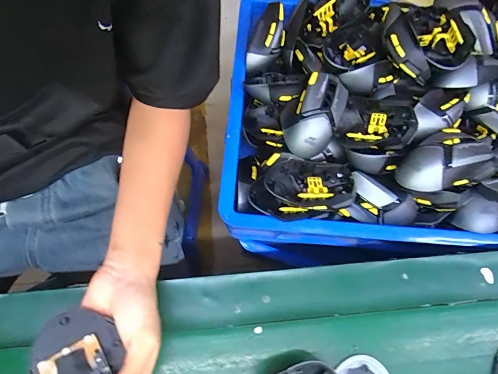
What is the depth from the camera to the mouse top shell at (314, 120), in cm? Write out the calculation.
Opposite edges: (341, 82), (287, 148)
True size across the view ≈ 11.5 cm
Size in the image = √((341 - 287)² + (148 - 82)²) = 85 px
Focal length ≈ 330 px
Distance = focal length · true size / size in the image = 330 · 11.5 / 85 = 44.6 cm
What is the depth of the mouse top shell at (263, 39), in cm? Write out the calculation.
Opposite edges: (278, 1), (253, 76)
True size across the view ≈ 12.2 cm
Size in the image = √((278 - 253)² + (76 - 1)²) = 79 px
Distance = focal length · true size / size in the image = 330 · 12.2 / 79 = 51.0 cm
